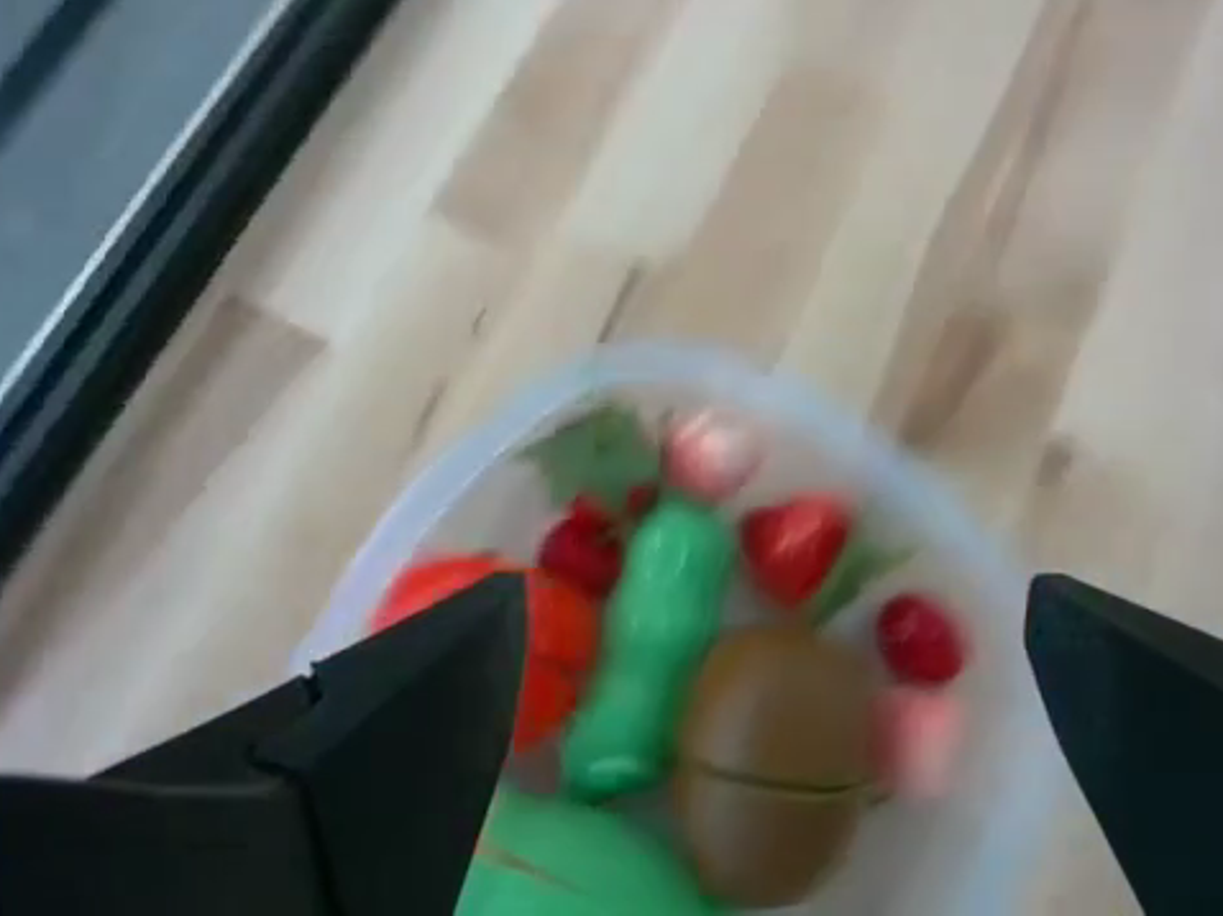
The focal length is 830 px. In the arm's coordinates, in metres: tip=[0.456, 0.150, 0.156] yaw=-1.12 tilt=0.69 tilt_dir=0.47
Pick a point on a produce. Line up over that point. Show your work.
Produce: at (686, 663)
Going straight down, the gripper lands at: (755, 674)
Offset right in the picture: about -0.017 m
Offset up in the picture: about 0.004 m
Picture right, in the arm's axes = (cos(yaw), sin(yaw)) = (cos(-1.12), sin(-1.12)) = (0.436, -0.900)
Picture up, in the arm's axes = (-sin(yaw), cos(yaw)) = (0.900, 0.436)
Move = offset right * picture right + offset up * picture up = -0.017 * (0.436, -0.900) + 0.004 * (0.900, 0.436) = (-0.004, 0.017) m
New position = tip + move = (0.456, 0.150) + (-0.004, 0.017) = (0.452, 0.167) m
Length of the move = sqrt((-0.004)^2 + 0.017^2) = 0.017 m
Lined up to begin with (within 0.02 m)? 0.017 < 0.02, so yes
